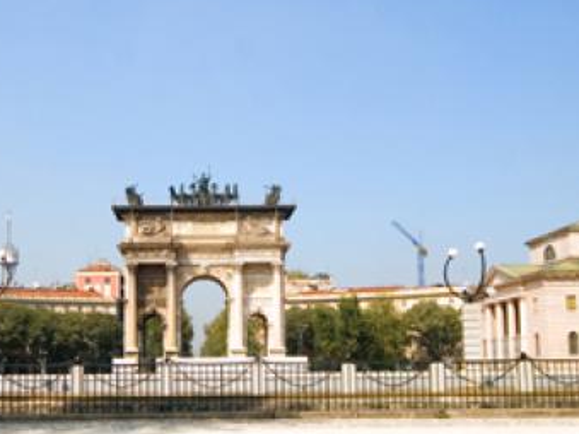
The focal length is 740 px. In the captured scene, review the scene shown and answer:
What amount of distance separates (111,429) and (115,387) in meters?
7.09

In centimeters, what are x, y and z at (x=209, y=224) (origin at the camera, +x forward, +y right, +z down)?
(5156, -573, 61)

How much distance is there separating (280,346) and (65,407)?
1224 inches

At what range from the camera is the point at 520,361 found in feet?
76.0

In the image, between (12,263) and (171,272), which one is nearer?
(12,263)

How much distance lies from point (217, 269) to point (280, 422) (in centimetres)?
3345

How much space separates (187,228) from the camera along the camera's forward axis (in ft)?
169

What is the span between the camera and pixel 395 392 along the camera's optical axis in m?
25.4

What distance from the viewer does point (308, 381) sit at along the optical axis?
26420 mm

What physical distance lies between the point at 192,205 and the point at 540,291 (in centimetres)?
3123

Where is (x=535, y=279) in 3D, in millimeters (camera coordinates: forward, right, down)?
(65248, 20306, 5458)

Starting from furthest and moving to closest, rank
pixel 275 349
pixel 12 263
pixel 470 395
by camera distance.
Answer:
pixel 275 349 > pixel 12 263 > pixel 470 395

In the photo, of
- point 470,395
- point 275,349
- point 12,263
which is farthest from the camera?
point 275,349

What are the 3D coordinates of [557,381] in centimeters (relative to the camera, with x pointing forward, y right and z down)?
(2553, 875, 554)

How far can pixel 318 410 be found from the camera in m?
19.0

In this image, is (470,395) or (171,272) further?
(171,272)

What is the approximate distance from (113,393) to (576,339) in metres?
49.8

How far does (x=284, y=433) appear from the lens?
15.6 m

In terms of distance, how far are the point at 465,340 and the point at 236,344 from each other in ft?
67.0

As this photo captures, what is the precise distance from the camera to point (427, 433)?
16.5 meters

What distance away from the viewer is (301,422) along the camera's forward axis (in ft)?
59.2

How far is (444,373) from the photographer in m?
25.3
